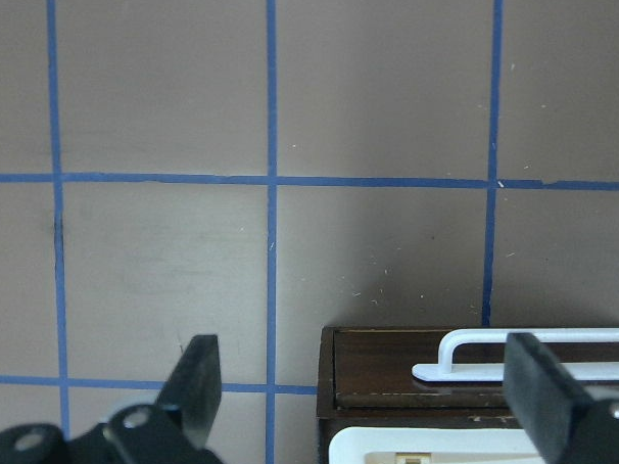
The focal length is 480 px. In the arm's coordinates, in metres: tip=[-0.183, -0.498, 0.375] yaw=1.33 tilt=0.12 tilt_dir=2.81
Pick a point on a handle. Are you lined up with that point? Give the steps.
Handle: pixel (616, 370)
Spot straight below the gripper: (342, 230)
Offset right in the picture: about 0.215 m
Offset up in the picture: about -0.101 m
Picture right, in the arm's axes = (cos(yaw), sin(yaw)) = (cos(1.33), sin(1.33)) = (0.238, 0.971)
Picture up, in the arm's axes = (-sin(yaw), cos(yaw)) = (-0.971, 0.238)
Move = offset right * picture right + offset up * picture up = 0.215 * (0.238, 0.971) + (-0.101) * (-0.971, 0.238) = (0.149, 0.185) m
Target = tip + move = (-0.183, -0.498) + (0.149, 0.185) = (-0.034, -0.313) m
Length of the move = sqrt(0.149^2 + 0.185^2) = 0.238 m
Lined up (within 0.02 m)? 0.238 >= 0.02, so no
